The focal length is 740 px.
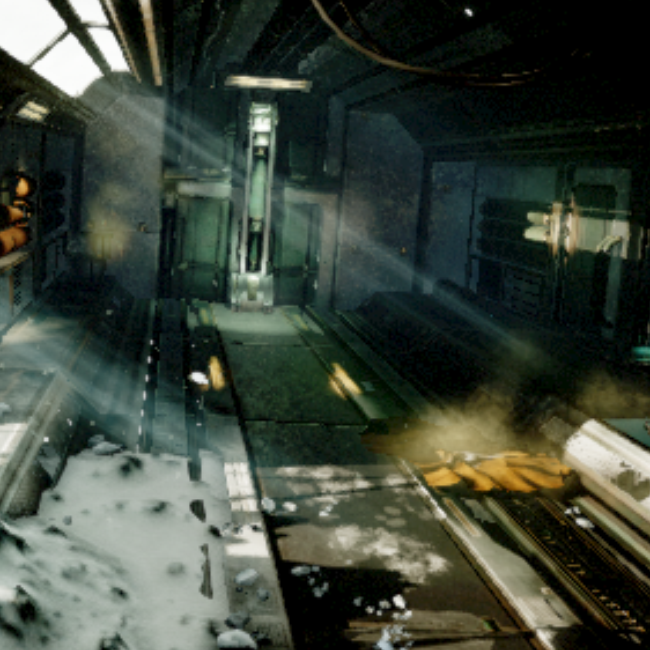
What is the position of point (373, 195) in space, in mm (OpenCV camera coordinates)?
(942, -2679, 15161)

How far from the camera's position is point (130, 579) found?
185 inches

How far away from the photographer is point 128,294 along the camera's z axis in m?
14.3

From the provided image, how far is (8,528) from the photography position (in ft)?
14.1

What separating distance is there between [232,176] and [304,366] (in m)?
5.42

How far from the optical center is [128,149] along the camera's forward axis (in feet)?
45.8

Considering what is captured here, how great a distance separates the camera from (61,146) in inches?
476

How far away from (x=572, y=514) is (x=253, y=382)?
13.6ft

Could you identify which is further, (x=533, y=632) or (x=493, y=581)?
(x=493, y=581)

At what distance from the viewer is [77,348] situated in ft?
28.8

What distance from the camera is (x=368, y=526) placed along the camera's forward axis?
20.0 ft

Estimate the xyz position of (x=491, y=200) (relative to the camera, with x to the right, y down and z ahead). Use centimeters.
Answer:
(324, -256, 1523)

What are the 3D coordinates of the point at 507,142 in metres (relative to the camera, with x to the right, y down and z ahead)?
(2.70, -2.80, 11.45)

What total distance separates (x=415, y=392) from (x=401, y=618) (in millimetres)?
5140

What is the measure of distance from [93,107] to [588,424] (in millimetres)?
9225

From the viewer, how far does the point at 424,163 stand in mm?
15238

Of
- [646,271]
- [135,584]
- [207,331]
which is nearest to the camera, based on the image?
[135,584]

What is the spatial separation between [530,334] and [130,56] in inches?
294

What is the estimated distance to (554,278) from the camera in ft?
40.9

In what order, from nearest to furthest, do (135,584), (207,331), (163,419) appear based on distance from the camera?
(135,584), (163,419), (207,331)

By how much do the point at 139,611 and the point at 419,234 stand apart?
12076mm

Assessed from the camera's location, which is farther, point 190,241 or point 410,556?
point 190,241

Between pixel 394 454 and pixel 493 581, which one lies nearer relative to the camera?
pixel 493 581
